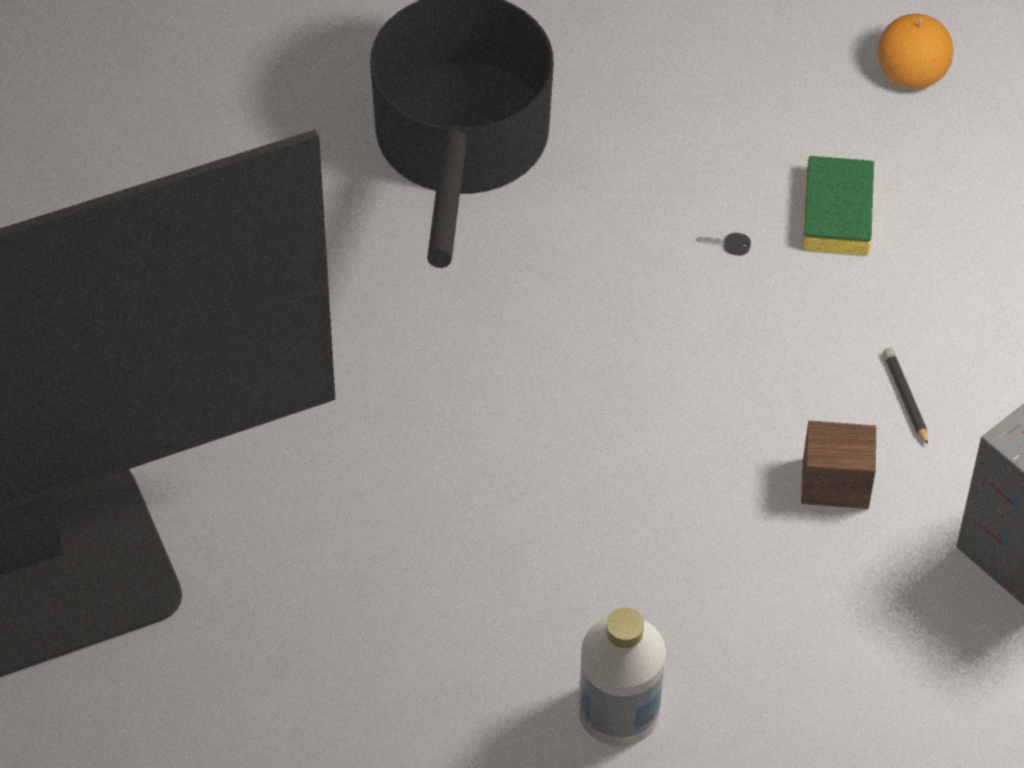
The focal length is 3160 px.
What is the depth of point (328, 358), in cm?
261.4
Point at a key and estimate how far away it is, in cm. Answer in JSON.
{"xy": [731, 243], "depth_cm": 290.9}
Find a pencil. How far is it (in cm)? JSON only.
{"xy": [905, 393], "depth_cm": 280.2}
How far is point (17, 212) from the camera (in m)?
2.927
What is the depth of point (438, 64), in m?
3.033
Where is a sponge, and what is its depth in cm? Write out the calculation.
Position in the image: (838, 205)
Opposite edges: (805, 203), (872, 207)
Size in pixels = sqrt((872 - 805)^2 + (207 - 203)^2) = 67 px
Physical size: about 6.2 cm
Depth = focal length * physical size / size in pixels = 3160 * 6.2 / 67 = 292.4 cm
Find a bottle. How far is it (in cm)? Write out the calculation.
Position in the image: (621, 678)
Opposite edges: (580, 673), (662, 679)
Size in pixels = sqrt((662 - 580)^2 + (679 - 673)^2) = 82 px
Physical size: about 6.6 cm
Depth = focal length * physical size / size in pixels = 3160 * 6.6 / 82 = 254.3 cm
